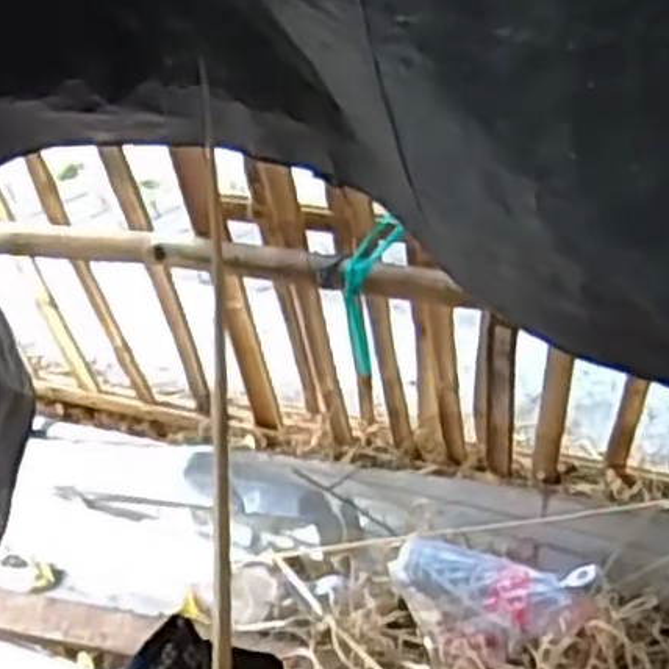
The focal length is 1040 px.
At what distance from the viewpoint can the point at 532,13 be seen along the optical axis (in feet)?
2.00

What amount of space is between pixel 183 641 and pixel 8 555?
1006 mm

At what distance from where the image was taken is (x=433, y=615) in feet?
3.97

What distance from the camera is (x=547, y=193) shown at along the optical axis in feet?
2.34

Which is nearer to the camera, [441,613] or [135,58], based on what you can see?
[135,58]

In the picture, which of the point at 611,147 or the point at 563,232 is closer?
the point at 611,147

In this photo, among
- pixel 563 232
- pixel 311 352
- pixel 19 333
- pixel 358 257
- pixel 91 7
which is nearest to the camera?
pixel 563 232

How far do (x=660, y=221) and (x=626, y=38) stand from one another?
0.15 m

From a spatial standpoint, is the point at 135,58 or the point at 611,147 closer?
the point at 611,147

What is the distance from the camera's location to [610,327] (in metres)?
0.82

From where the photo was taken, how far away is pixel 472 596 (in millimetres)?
1188

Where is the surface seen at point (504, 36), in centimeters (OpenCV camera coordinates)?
(10.3, -18.1, 62.6)

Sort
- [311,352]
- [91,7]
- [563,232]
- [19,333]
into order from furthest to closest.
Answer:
[19,333], [311,352], [91,7], [563,232]

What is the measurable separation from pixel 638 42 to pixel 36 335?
47.36 inches

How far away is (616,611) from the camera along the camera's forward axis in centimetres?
118.6

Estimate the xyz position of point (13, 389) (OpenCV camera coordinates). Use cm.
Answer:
(-31.7, 5.5, 103.6)

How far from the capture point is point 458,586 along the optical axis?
3.922ft

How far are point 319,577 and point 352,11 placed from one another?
0.81m

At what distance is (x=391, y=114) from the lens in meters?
0.74

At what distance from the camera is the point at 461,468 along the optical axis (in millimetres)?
1416

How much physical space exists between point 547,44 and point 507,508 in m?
0.75

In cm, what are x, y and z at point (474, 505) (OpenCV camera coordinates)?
(17.0, 20.8, 127.7)

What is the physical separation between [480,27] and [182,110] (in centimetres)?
37.4
